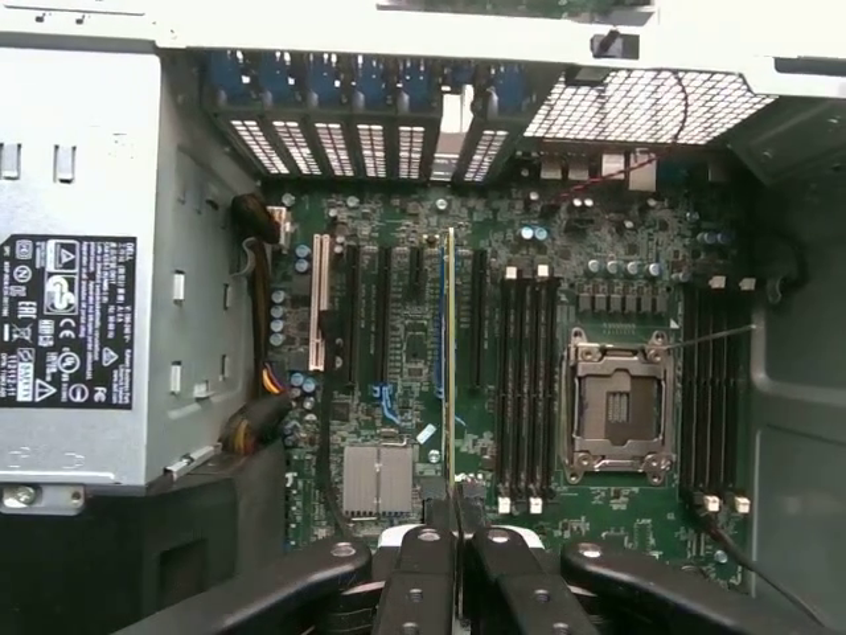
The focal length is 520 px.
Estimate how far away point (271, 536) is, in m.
0.28
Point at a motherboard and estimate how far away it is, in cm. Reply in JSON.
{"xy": [509, 343], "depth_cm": 34.3}
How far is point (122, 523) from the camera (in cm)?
19.0
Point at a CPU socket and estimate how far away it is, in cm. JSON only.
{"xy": [617, 386], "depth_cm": 34.4}
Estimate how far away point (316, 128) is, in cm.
25.6
